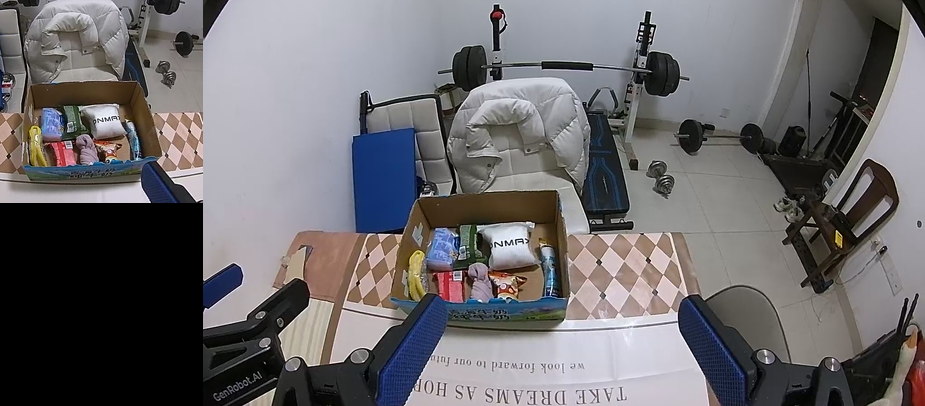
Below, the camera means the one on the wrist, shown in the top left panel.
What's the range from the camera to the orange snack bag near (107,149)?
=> roughly 49.8 centimeters
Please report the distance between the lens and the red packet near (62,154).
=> roughly 49.1 centimeters
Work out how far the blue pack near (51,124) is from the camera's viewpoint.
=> roughly 53.4 centimeters
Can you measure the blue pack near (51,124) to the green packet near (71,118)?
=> roughly 5.9 centimeters
